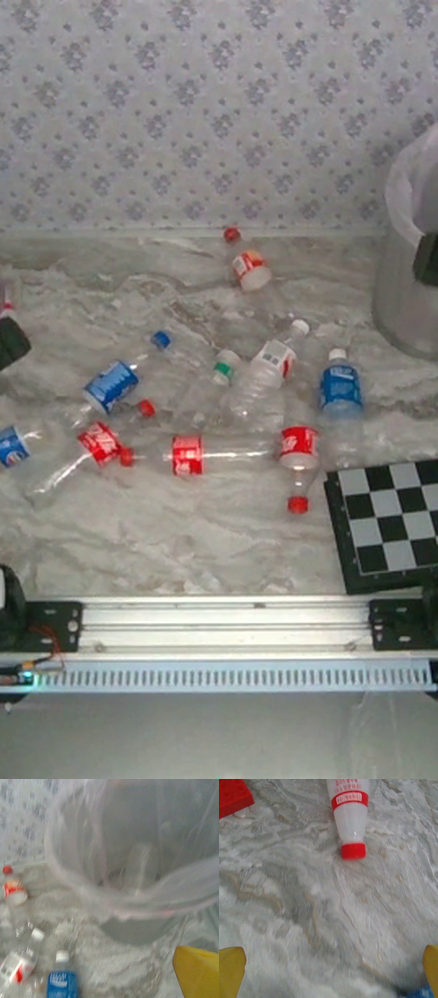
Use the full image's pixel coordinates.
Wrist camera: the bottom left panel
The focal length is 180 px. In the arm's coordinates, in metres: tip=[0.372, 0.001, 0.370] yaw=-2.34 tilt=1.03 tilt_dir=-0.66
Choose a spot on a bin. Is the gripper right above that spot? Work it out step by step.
Bin: at (74, 884)
Where the gripper would land: (115, 991)
Offset right in the image ≈ -0.023 m
Offset up in the image ≈ 0.091 m
Image right, in the arm's axes = (cos(yaw), sin(yaw)) = (cos(-2.34), sin(-2.34)) = (-0.696, -0.718)
Image up, in the arm's axes = (-sin(yaw), cos(yaw)) = (0.718, -0.696)
Move = offset right × image right + offset up × image up = -0.023 × (-0.696, -0.718) + 0.091 × (0.718, -0.696) = (0.081, -0.047) m
Target = tip + move = (0.372, 0.001) + (0.081, -0.047) = (0.453, -0.046) m
Length of the move = √(0.081² + (-0.047)²) = 0.094 m
Lined up (within 0.02 m)? 0.094 ≥ 0.02, so no
